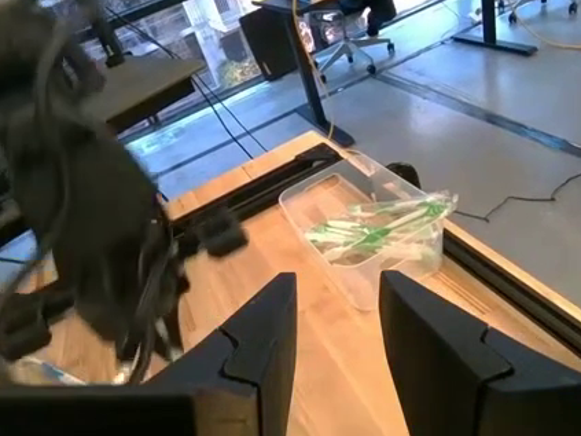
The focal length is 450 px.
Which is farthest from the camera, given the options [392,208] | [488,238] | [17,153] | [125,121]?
[488,238]

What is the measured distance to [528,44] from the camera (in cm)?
285.5

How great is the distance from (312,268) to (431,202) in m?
0.19

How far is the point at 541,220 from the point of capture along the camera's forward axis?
5.443 feet

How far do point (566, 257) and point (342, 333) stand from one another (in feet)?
4.40

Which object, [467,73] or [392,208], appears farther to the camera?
[467,73]

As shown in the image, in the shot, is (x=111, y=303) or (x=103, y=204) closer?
(x=103, y=204)

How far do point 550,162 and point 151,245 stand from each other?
2.06 m

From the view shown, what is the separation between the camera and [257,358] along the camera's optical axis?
64mm

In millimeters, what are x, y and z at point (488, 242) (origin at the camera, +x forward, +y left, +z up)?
(1660, -751, -94)

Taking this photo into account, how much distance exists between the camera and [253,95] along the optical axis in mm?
3696

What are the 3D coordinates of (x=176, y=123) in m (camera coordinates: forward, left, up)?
(3.745, 0.958, 0.800)

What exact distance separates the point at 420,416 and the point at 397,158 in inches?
91.47

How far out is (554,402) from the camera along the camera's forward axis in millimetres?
44

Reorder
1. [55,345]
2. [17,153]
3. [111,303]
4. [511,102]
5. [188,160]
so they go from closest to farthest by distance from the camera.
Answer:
[17,153] < [111,303] < [55,345] < [511,102] < [188,160]

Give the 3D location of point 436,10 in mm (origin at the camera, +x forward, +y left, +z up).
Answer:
(3740, -1256, 1790)

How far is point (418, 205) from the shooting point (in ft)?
1.60

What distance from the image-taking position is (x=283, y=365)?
78mm

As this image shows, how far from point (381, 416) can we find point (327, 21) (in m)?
3.52

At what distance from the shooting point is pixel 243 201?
2.490 feet

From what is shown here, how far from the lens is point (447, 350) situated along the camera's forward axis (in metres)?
0.07

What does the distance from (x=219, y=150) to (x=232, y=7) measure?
129.9 cm

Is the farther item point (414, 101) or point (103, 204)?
point (414, 101)
